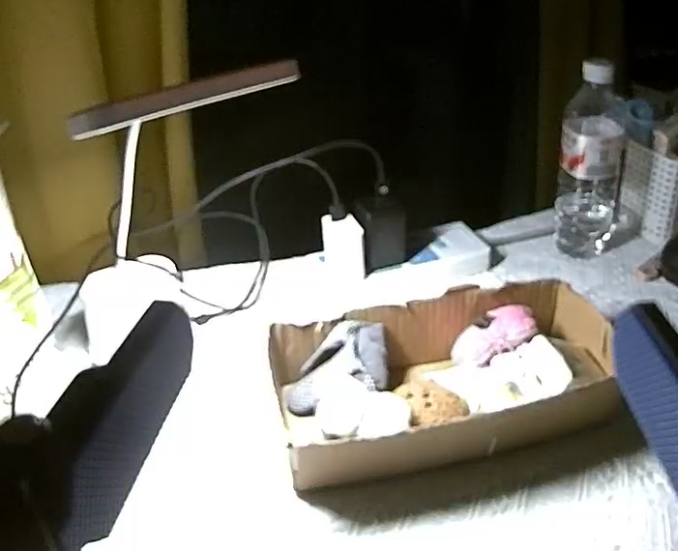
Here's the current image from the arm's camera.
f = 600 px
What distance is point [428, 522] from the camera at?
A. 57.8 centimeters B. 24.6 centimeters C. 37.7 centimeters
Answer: C.
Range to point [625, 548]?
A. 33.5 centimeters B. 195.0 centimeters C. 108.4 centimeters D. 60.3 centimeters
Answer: A.
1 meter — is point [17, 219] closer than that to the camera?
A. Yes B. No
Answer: A.
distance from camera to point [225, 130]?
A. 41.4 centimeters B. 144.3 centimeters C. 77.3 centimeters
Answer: C.
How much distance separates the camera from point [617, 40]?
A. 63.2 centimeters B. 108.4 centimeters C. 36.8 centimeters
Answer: B.
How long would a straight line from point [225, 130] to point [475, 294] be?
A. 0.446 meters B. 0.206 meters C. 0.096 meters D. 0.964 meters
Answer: A.
